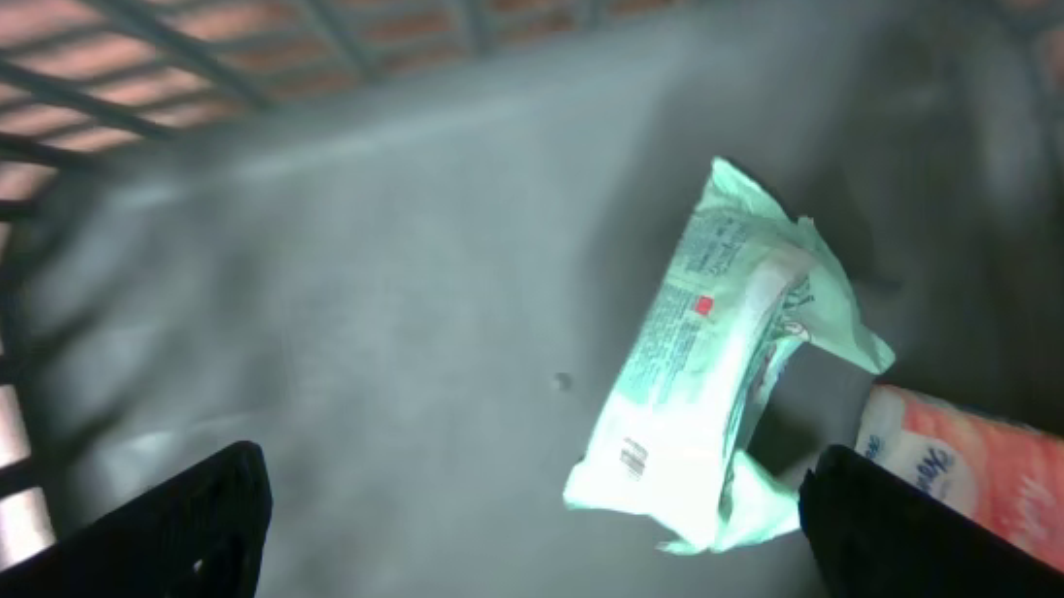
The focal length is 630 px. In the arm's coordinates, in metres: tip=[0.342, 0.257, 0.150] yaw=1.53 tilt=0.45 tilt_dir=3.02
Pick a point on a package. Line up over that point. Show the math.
Package: pixel (1035, 486)
Where the gripper would land: (516, 349)
Gap right in the picture: about 0.164 m
Gap up in the picture: about -0.037 m
Picture right, in the arm's axes = (cos(yaw), sin(yaw)) = (cos(1.53), sin(1.53)) = (0.041, 0.999)
Picture up, in the arm's axes = (-sin(yaw), cos(yaw)) = (-0.999, 0.041)
Move = gap right * picture right + gap up * picture up = 0.164 * (0.041, 0.999) + (-0.037) * (-0.999, 0.041) = (0.044, 0.162) m
New position = tip + move = (0.342, 0.257) + (0.044, 0.162) = (0.386, 0.419) m
Length of the move = sqrt(0.044^2 + 0.162^2) = 0.168 m
Lined up before the move (within 0.02 m)? 0.168 >= 0.02, so no
